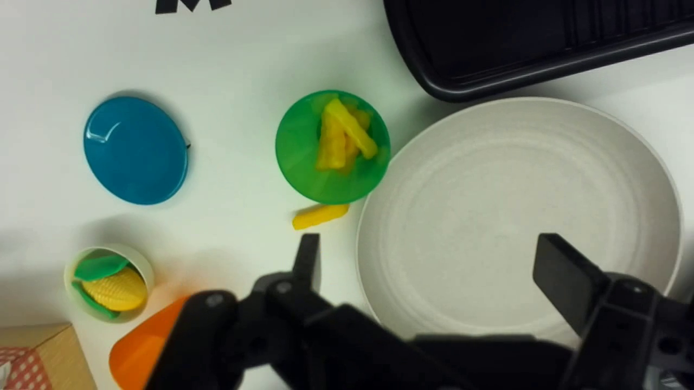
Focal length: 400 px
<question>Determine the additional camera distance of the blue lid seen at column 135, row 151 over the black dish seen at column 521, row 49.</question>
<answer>Depth difference is 5.4 centimetres.</answer>
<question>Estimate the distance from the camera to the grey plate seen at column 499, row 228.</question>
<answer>Its depth is about 35.0 centimetres.</answer>
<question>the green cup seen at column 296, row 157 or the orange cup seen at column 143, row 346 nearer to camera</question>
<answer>The nearer one is the green cup.</answer>
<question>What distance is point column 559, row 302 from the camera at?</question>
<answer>I'd say 14.0 centimetres.</answer>
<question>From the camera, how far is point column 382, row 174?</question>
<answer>Depth: 27.0 centimetres.</answer>
